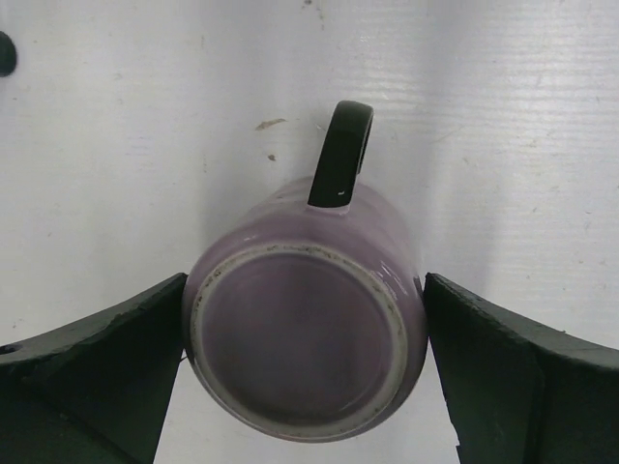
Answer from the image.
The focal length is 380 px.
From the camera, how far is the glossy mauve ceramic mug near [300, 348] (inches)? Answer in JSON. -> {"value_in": 4.5}
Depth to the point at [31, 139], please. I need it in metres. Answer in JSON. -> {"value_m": 0.211}
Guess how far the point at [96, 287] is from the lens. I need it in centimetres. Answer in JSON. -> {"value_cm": 22.9}
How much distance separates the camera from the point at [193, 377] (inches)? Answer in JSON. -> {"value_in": 9.2}
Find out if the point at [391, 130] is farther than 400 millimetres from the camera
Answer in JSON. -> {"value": false}
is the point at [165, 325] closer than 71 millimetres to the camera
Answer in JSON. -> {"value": false}
